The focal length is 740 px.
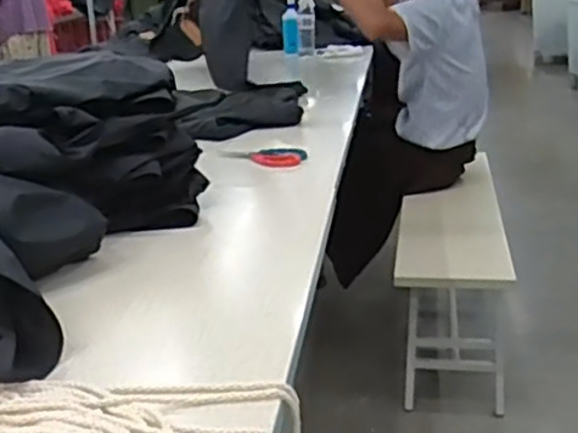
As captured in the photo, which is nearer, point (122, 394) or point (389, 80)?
point (122, 394)

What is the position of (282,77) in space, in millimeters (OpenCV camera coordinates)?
(-23, -543, 2895)

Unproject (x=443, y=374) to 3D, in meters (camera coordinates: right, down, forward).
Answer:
(0.413, 0.422, 1.974)

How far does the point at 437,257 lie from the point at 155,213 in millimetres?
883

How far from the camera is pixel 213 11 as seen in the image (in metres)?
1.997

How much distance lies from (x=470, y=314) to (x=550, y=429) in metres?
0.750

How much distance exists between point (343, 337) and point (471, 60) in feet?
2.891

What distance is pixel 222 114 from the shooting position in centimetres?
167.3

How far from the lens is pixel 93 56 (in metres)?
1.250

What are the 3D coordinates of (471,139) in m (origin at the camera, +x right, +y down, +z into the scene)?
(0.543, -0.230, 2.192)

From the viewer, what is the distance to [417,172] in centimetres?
222.0

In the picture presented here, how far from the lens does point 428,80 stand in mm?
2043

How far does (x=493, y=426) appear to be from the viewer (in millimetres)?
1871

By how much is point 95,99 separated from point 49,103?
2.53 inches

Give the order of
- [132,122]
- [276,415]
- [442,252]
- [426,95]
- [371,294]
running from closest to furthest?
[276,415]
[132,122]
[442,252]
[426,95]
[371,294]

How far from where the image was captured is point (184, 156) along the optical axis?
3.873 ft

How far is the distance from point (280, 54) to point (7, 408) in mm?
2310

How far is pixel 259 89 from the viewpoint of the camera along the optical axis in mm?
2004

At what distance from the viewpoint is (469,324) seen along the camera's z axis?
2.491 meters

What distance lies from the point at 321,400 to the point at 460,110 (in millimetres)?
906

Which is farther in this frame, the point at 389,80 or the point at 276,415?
the point at 389,80

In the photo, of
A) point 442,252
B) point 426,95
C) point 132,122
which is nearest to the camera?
point 132,122

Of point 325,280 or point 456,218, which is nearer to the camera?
point 456,218
